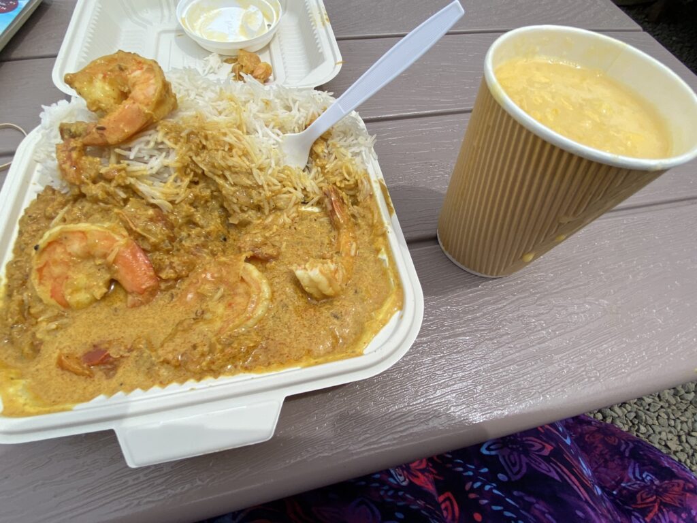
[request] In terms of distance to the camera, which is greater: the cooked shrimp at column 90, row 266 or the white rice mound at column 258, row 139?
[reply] white rice mound
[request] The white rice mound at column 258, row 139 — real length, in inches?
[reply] 7.3
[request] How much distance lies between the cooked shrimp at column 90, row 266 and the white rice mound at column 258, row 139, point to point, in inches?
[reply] 4.3
